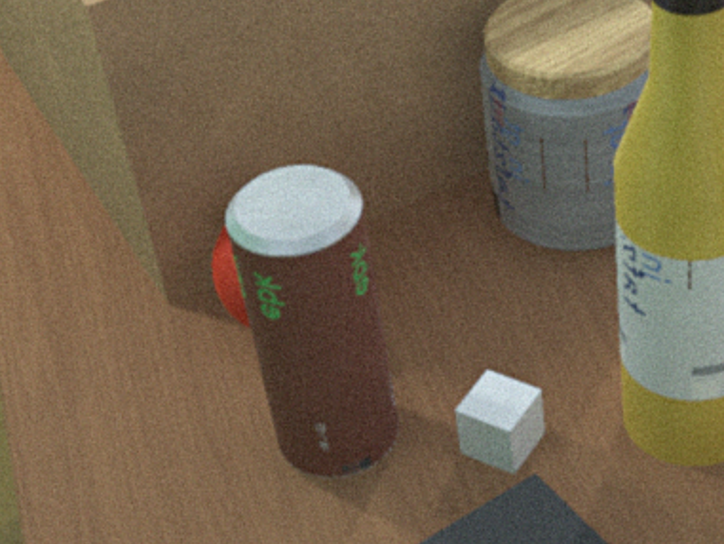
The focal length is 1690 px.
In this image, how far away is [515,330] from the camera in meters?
0.779

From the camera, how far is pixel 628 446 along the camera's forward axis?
2.353 feet

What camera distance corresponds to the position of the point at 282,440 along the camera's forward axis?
72.1cm

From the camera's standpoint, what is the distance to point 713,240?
0.621m

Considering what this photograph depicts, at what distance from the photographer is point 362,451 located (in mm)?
713

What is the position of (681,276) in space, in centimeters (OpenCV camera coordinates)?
(12.1, 0.2, 63.5)

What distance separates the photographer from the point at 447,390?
2.479ft

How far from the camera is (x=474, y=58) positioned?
823mm

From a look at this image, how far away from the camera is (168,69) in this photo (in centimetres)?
74.7
